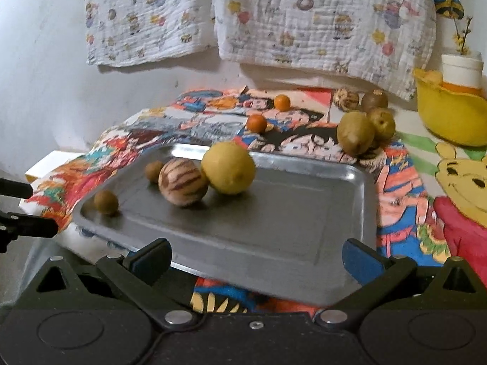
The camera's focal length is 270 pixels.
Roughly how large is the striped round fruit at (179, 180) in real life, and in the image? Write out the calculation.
Physical size ≈ 4.8 cm
Endpoints: (166, 163), (196, 201)
Apparent size = √((196 − 166)² + (201 − 163)²) = 48 px
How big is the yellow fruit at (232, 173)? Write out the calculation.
Physical size ≈ 5.8 cm
Endpoints: (214, 144), (243, 191)
Apparent size = √((243 − 214)² + (191 − 144)²) = 55 px
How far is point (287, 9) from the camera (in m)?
0.47
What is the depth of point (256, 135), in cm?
41.7
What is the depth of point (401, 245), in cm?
18.4
